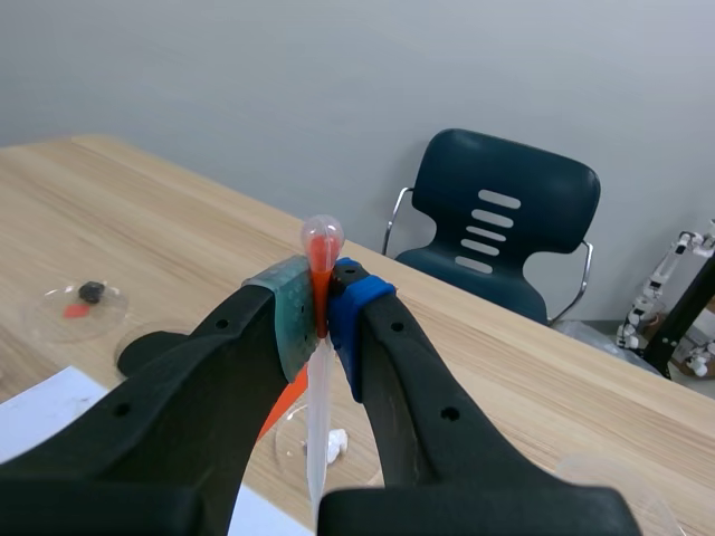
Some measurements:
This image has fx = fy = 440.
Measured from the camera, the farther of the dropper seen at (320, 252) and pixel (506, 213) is pixel (506, 213).
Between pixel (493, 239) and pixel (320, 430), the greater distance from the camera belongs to pixel (493, 239).
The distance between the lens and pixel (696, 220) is 1.50 meters.
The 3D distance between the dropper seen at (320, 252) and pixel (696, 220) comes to 1.82 meters.
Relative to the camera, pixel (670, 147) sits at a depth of 1.32 meters.
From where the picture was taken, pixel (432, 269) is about 1.22 meters away.
